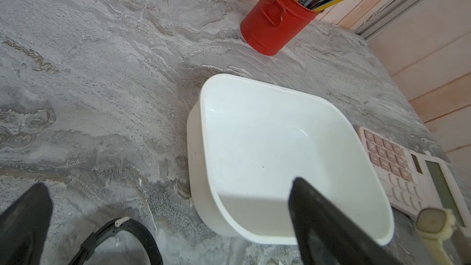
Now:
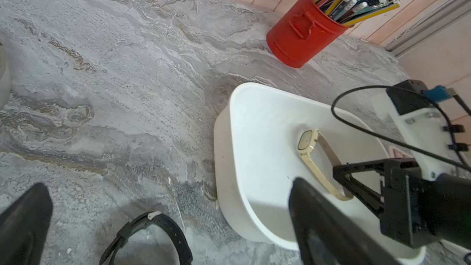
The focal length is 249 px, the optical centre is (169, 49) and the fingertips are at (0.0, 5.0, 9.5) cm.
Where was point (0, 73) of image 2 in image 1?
out of view
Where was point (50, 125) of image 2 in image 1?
[5, 133]
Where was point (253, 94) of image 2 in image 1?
[225, 85]
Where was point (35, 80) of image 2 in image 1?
out of view
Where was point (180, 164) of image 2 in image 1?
[151, 163]
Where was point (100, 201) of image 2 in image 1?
[63, 211]
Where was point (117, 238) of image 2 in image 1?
[80, 251]
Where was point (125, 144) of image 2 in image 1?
[91, 147]
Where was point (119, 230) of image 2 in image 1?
[83, 242]
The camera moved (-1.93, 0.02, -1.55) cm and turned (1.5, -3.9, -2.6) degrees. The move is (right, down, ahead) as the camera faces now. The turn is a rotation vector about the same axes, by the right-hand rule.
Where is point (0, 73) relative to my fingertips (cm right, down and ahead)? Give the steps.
Same point in image 1: out of view, so can't triangulate
Depth ≈ 23.4 cm
Right of the camera ≈ -15.9 cm
Down from the camera ≈ 2.1 cm
From the fingertips = (right, down, depth) - fingertips = (-15.9, 2.1, 23.4) - (0.0, 5.0, 9.5) = (-15.9, -2.9, 13.9) cm
Between the fingers? no
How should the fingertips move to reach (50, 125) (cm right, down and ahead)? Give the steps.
Same point in image 1: (5, 133)
Lens distortion: small
With the camera's turn undone = (5, 133) rotated by (-1.5, 3.9, 2.6) degrees = (23, 130)
Disparity in x = 23 - 50 = -27 px
Pixels from centre = 23 - 169 = -146 px
Depth = (focal length × move right - pixels from centre × move ahead) / disparity = (249 × (-1.93) - (-146) × (-1.55)) / (-27) = (-480.57 - 226.3) / (-27) = -706.87 / (-27) = 26.2 cm
Right of the camera ≈ -12.6 cm
Down from the camera ≈ 7.4 cm
From the fingertips = (right, down, depth) - fingertips = (-12.6, 7.4, 26.2) - (0.0, 5.0, 9.5) = (-12.6, 2.4, 16.7) cm
Between the fingers? no
